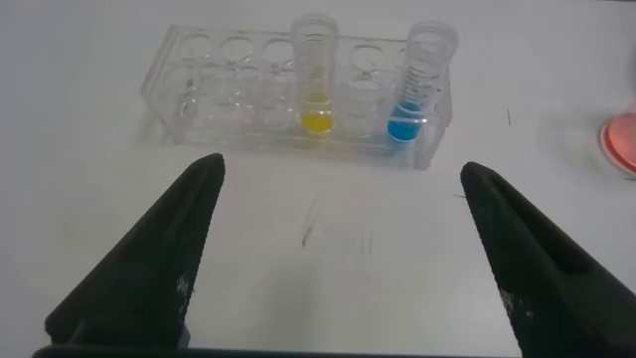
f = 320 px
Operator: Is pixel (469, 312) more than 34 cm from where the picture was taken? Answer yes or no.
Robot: No.
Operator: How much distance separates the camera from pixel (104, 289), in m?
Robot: 0.069 m.
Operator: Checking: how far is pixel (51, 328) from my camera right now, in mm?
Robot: 62 mm.
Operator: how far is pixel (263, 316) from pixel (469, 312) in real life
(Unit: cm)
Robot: 15.6 cm.
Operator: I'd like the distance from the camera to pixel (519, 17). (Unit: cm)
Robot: 37.8 cm.
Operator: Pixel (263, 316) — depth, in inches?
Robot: 9.7 in.
